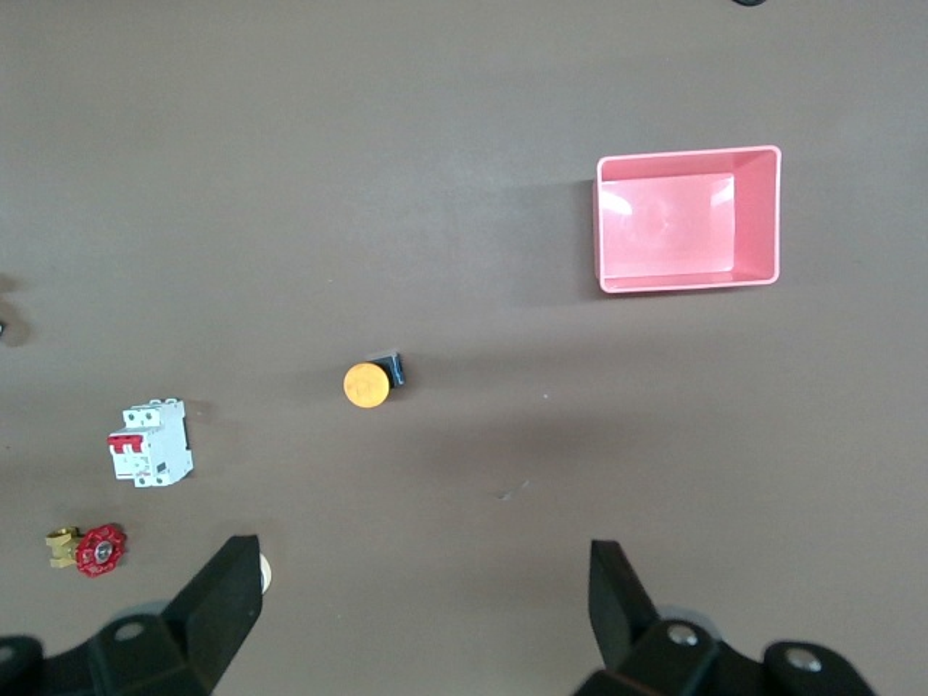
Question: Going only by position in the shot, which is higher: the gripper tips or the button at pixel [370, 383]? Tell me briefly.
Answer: In the shot, the button at pixel [370, 383] appears higher than the gripper tips.

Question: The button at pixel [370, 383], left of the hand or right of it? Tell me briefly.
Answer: Left, that's it.

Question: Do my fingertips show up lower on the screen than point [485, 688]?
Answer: No.

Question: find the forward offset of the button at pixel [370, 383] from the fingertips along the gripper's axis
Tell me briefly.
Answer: 32 centimeters.

